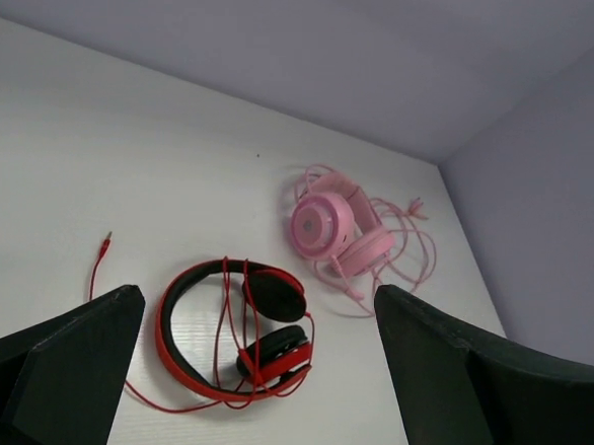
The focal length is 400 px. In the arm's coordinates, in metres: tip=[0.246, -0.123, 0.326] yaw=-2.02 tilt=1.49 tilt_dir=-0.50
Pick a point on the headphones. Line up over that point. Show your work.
Headphones: pixel (280, 355)
Spot straight below the gripper: (108, 425)
Gap right in the picture ≈ 0.151 m
Gap up in the picture ≈ 0.071 m
Picture right, in the arm's axes = (cos(yaw), sin(yaw)) = (cos(-2.02), sin(-2.02)) = (-0.434, -0.901)
Picture up, in the arm's axes = (-sin(yaw), cos(yaw)) = (0.901, -0.434)
Move = gap right · picture right + gap up · picture up = 0.151 · (-0.434, -0.901) + 0.071 · (0.901, -0.434) = (-0.002, -0.167) m
New position = tip + move = (0.246, -0.123) + (-0.002, -0.167) = (0.244, -0.290) m
Length of the move = √((-0.002)² + (-0.167)²) = 0.167 m
Lined up to begin with (within 0.02 m)? 0.167 ≥ 0.02, so no
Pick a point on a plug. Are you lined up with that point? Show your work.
Plug: pixel (106, 240)
Spot straight below the gripper: (108, 425)
Gap right in the picture ≈ -0.044 m
Gap up in the picture ≈ 0.200 m
Picture right, in the arm's axes = (cos(yaw), sin(yaw)) = (cos(-2.02), sin(-2.02)) = (-0.434, -0.901)
Picture up, in the arm's axes = (-sin(yaw), cos(yaw)) = (0.901, -0.434)
Move = gap right · picture right + gap up · picture up = -0.044 · (-0.434, -0.901) + 0.200 · (0.901, -0.434) = (0.199, -0.047) m
New position = tip + move = (0.246, -0.123) + (0.199, -0.047) = (0.445, -0.170) m
Length of the move = √(0.199² + (-0.047)²) = 0.204 m
Lined up (within 0.02 m)? 0.204 ≥ 0.02, so no
